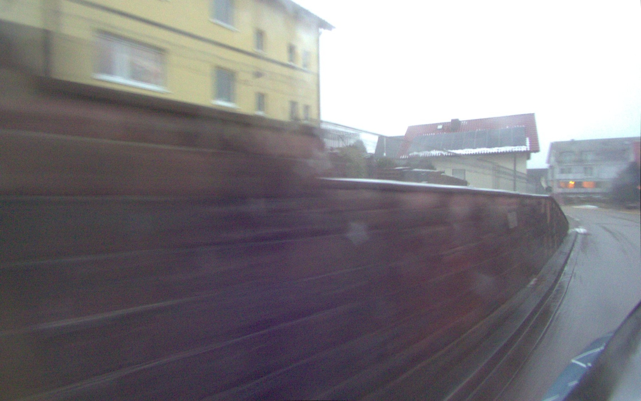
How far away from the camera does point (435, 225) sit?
3191 millimetres

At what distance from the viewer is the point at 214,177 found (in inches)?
69.7

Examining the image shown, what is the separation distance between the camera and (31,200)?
127cm

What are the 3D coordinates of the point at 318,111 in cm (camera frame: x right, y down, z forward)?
(2, -66, 264)

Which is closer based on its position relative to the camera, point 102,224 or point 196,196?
point 102,224

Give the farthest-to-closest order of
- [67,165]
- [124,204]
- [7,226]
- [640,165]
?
[640,165] → [124,204] → [67,165] → [7,226]

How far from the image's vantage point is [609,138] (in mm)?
73110

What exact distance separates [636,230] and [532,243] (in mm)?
15602

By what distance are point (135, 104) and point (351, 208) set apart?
149 cm

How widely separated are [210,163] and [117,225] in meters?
0.54

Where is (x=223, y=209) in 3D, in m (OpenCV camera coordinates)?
(-0.49, 0.07, 1.76)

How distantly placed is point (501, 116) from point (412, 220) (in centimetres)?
3813

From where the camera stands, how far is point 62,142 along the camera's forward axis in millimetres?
1362

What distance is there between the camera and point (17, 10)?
1.32 metres

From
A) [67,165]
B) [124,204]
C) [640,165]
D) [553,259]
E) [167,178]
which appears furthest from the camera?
[640,165]

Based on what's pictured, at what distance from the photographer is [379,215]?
2.62m

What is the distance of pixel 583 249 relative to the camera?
10138 mm

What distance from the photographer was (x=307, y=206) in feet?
7.14

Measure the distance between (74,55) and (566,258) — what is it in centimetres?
984

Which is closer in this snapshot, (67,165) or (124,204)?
(67,165)

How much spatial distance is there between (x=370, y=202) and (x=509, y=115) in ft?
127

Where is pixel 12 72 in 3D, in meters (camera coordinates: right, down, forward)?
(-1.16, -0.46, 1.27)

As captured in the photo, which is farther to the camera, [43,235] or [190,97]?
[190,97]
